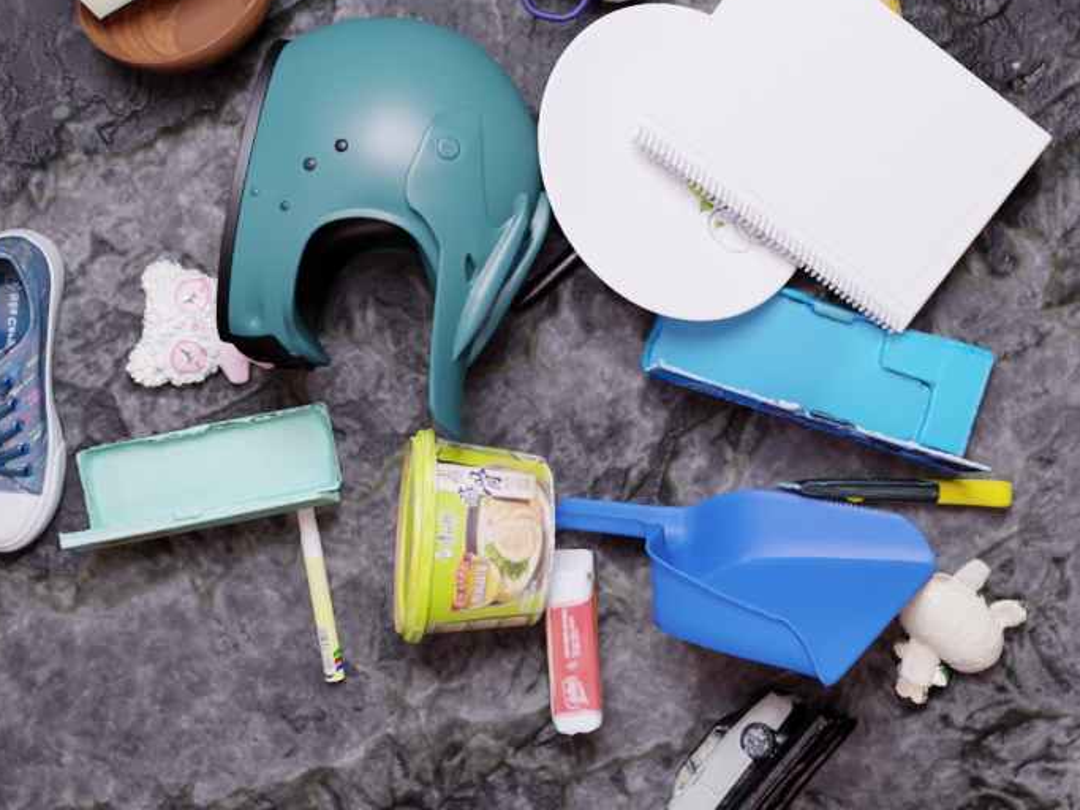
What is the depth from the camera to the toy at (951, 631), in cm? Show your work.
Edge pixels: (900, 696), (1012, 599)
Physical size across the view ≈ 10.8 cm
Size in the image = √((1012 - 900)² + (696 - 599)²) = 148 px
Focal length ≈ 1450 px
Depth = focal length × physical size / size in the image = 1450 × 10.8 / 148 = 105.8 cm
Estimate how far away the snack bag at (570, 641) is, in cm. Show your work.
Edge pixels: (567, 548), (579, 733)
Physical size across the view ≈ 13.3 cm
Size in the image = √((579 - 567)² + (733 - 548)²) = 185 px
Depth = focal length × physical size / size in the image = 1450 × 13.3 / 185 = 104.2 cm
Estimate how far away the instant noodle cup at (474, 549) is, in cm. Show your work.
Edge pixels: (417, 432), (417, 643)
Physical size across the view ≈ 14.8 cm
Size in the image = 643 - 432 = 211 px
Depth = focal length × physical size / size in the image = 1450 × 14.8 / 211 = 101.7 cm
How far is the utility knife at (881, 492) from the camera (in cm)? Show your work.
Edge pixels: (778, 485), (1013, 495)
Physical size across the view ≈ 17.3 cm
Size in the image = √((1013 - 778)² + (495 - 485)²) = 235 px
Depth = focal length × physical size / size in the image = 1450 × 17.3 / 235 = 106.7 cm
